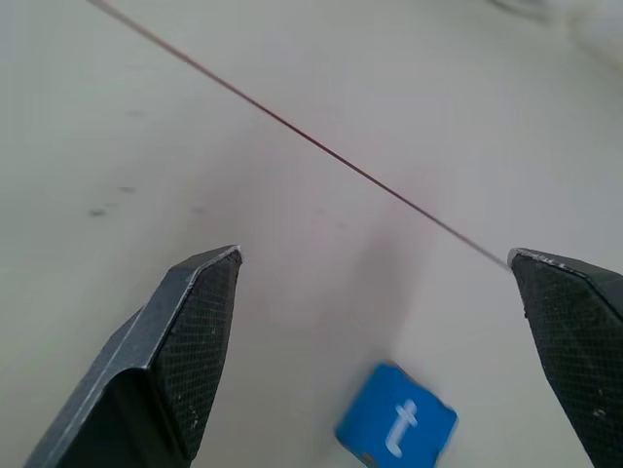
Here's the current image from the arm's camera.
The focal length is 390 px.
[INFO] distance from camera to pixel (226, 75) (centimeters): 17
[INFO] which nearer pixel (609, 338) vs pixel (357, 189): pixel (609, 338)
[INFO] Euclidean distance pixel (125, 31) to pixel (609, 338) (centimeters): 20
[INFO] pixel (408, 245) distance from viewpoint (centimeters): 16
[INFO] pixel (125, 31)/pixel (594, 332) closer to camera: pixel (594, 332)
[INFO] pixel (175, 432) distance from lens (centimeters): 6
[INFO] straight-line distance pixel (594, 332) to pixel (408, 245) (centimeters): 9
